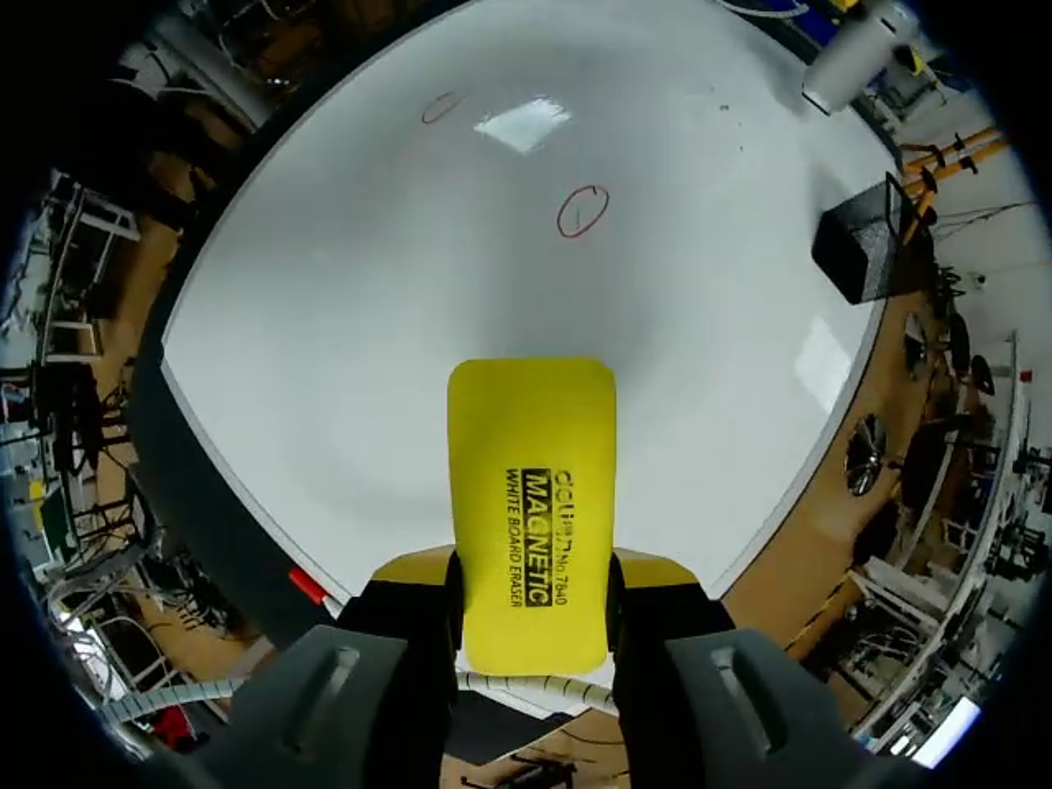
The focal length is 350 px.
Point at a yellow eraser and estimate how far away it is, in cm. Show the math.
Position in the image: (531, 419)
Opposite edges: (454, 516), (612, 516)
Apparent size = 612 - 454 = 158 px
True size ≈ 4.3 cm
Distance = focal length * true size / apparent size = 350 * 4.3 / 158 = 9.5 cm
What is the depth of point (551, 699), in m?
0.226
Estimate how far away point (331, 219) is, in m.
0.208
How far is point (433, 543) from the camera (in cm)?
21.8
